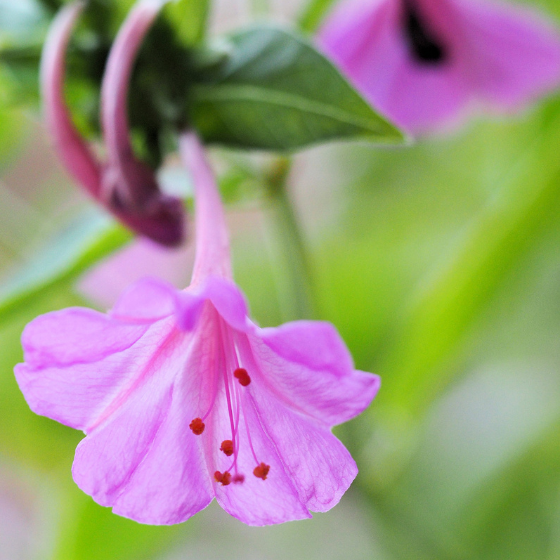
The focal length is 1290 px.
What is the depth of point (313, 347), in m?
0.085
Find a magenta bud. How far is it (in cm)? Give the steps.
Pixel: (121, 164)
Edges: (70, 2), (143, 235)
Apparent size = √((143 − 70)² + (235 − 2)²) = 244 px
Physical size ≈ 1.9 cm
Distance = focal length × physical size / apparent size = 1290 × 1.9 / 244 = 10.0 cm
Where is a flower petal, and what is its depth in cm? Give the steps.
Pixel: (154, 438)
Edges: (124, 516), (202, 327)
Apparent size = √((202 − 124)² + (516 − 327)²) = 204 px
Physical size ≈ 1.5 cm
Distance = focal length × physical size / apparent size = 1290 × 1.5 / 204 = 9.5 cm
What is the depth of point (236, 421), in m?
0.100
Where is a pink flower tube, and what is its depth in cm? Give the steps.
Pixel: (197, 393)
Edges: (33, 322), (355, 465)
Apparent size = √((355 − 33)² + (465 − 322)²) = 352 px
Physical size ≈ 2.6 cm
Distance = focal length × physical size / apparent size = 1290 × 2.6 / 352 = 9.5 cm
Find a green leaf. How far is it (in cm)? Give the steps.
Pixel: (281, 97)
Edges: (197, 85), (400, 135)
Apparent size = √((400 − 197)² + (135 − 85)²) = 209 px
Physical size ≈ 1.6 cm
Distance = focal length × physical size / apparent size = 1290 × 1.6 / 209 = 9.9 cm
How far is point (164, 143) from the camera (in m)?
0.110
